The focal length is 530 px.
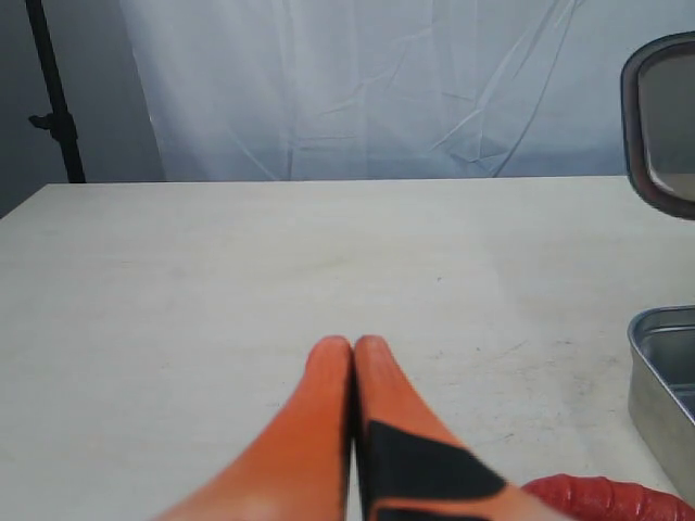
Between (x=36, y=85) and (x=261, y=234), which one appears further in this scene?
(x=36, y=85)

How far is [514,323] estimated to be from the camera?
1.421ft

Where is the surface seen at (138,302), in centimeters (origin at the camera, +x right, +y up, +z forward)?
(-18.3, -5.9, 47.5)

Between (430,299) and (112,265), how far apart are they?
31.3 cm

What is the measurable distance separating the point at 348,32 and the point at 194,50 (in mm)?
194

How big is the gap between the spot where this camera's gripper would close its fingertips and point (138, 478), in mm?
260

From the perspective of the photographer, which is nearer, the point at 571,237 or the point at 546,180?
the point at 571,237

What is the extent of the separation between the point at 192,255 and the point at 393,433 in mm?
491

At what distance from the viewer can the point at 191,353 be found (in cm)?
41.4

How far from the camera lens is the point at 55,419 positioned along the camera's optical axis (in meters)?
0.360

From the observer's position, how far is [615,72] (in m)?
0.690

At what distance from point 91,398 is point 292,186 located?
37.9 centimetres

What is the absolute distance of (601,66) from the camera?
2.255 feet

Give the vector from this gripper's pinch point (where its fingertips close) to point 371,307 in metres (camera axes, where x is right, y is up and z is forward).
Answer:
(0.021, -0.030, 0.338)

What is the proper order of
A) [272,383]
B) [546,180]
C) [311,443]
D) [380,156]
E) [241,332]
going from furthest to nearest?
[380,156] > [546,180] > [241,332] > [272,383] > [311,443]

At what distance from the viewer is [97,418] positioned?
0.360 metres

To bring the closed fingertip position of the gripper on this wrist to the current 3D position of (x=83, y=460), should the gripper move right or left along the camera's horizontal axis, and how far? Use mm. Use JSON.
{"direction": "left", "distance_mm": 163}

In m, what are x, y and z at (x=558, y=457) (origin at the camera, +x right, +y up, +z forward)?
(0.127, -0.133, 0.323)

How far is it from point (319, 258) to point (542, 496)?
0.307m

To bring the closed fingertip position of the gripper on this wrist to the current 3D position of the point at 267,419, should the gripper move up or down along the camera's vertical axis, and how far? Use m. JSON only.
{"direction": "down", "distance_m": 0.089}

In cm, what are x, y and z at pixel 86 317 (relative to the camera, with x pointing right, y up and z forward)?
(-22.0, -6.9, 45.8)

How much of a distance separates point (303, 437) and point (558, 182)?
2.184 ft

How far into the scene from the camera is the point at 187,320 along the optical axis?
17.71 inches

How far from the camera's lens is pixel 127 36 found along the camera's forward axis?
67.0 cm

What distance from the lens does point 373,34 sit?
2.206 feet

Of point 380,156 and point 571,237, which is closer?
point 571,237

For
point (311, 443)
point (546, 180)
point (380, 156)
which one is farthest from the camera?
point (380, 156)
